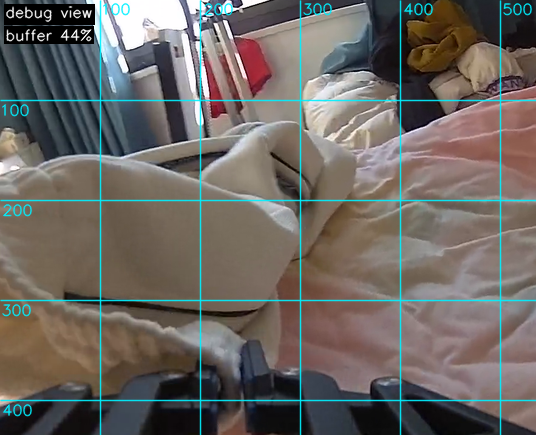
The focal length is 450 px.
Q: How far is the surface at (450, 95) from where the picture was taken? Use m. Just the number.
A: 1.020
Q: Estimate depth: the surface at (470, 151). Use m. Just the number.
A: 0.483
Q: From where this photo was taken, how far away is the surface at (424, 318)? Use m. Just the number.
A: 0.318
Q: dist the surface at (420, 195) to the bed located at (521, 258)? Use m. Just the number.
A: 0.145
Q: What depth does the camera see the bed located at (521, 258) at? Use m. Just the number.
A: 0.336
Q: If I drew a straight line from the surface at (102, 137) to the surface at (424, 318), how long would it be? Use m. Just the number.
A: 1.620
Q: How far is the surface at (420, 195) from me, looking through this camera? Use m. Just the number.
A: 0.458
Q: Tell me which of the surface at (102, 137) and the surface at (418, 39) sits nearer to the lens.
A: surface at (418, 39)
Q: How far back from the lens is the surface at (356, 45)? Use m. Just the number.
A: 1.325
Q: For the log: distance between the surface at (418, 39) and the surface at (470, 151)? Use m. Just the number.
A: 0.813
